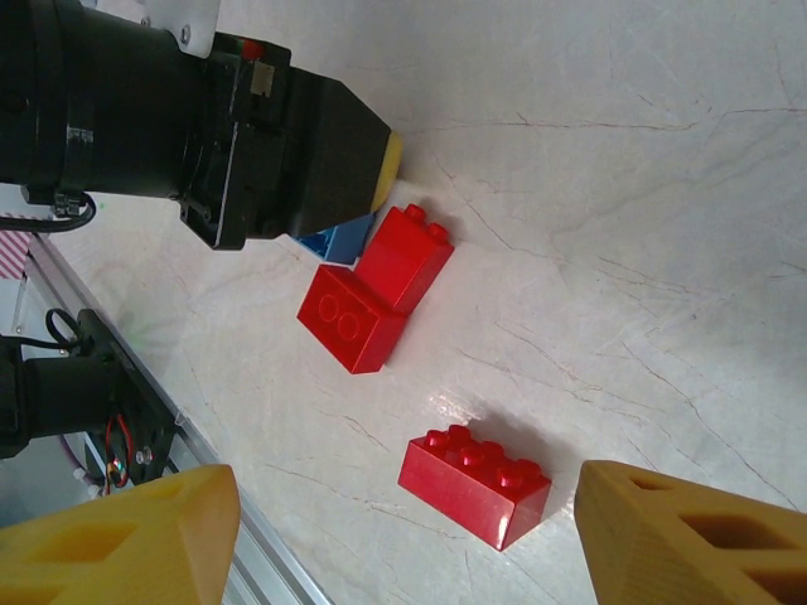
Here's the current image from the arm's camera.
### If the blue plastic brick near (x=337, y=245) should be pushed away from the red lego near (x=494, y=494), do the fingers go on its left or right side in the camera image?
right

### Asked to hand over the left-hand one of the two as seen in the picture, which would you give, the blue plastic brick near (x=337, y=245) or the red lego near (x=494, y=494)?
the blue plastic brick

